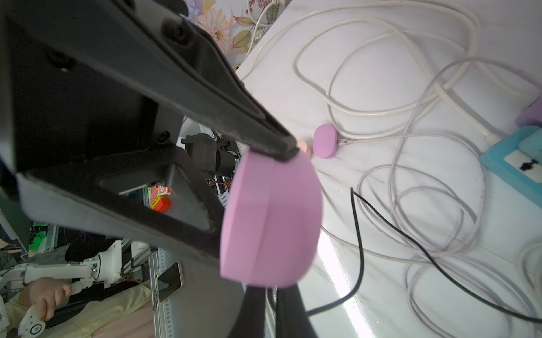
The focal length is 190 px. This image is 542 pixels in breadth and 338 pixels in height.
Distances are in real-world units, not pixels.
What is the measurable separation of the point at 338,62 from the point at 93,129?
0.411 metres

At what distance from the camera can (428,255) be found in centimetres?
25.3

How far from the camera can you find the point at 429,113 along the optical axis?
10.92 inches

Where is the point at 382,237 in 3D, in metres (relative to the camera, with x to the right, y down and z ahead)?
(0.181, 0.108, 0.290)

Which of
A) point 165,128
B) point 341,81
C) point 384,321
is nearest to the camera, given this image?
point 165,128

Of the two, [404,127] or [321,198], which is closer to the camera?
[321,198]

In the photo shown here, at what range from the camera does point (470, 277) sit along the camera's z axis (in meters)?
0.230

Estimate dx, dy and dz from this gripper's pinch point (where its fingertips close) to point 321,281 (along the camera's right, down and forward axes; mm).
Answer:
(100, 147, 239)

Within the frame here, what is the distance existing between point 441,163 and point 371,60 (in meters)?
0.195

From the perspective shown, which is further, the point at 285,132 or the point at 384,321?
the point at 384,321

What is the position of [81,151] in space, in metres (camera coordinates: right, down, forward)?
(-0.070, -0.004, 0.072)

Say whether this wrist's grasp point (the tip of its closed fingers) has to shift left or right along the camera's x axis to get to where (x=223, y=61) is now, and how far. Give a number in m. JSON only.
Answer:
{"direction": "left", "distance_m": 0.017}

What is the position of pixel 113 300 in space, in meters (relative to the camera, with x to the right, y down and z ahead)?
(-0.590, 0.505, 0.740)

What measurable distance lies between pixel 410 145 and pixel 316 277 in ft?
0.842

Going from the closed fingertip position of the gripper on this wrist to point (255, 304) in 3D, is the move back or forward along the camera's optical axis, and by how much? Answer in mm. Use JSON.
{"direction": "back", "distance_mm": 29}

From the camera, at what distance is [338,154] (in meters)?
0.351

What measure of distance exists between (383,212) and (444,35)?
26.3cm

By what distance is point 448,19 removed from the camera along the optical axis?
0.281 metres

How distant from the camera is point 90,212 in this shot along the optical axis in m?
0.061

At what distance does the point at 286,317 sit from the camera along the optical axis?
61 mm

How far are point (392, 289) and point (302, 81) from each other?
381 mm

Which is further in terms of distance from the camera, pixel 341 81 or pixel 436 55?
pixel 341 81

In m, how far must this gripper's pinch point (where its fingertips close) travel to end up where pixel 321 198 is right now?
0.058

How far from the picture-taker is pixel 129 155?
0.088 metres

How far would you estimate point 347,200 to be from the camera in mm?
329

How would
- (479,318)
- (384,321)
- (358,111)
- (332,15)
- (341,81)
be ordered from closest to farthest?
(479,318) < (384,321) < (358,111) < (341,81) < (332,15)
